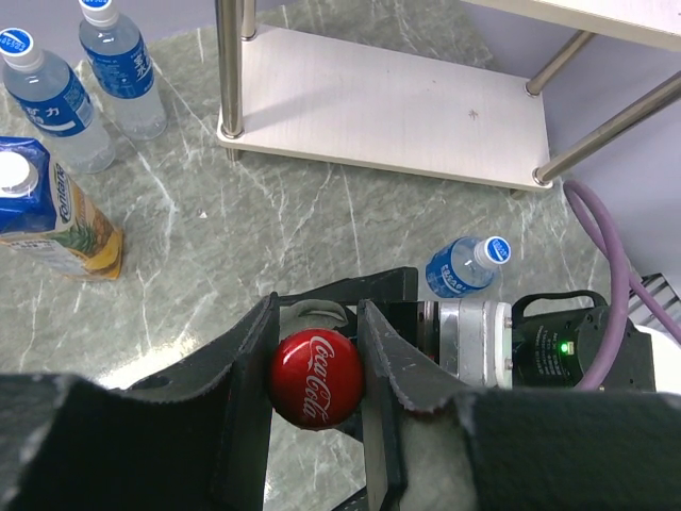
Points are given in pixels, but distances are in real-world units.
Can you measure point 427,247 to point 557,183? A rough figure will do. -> 29 centimeters
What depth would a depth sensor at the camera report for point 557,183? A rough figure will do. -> 73 centimeters
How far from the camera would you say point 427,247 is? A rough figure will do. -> 64 centimeters
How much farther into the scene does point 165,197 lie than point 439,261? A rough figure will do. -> 9 centimeters
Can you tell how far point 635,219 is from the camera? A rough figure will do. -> 71 centimeters
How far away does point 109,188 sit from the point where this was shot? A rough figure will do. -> 55 centimeters
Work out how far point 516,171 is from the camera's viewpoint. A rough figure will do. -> 63 centimeters
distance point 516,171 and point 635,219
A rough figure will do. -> 27 centimeters
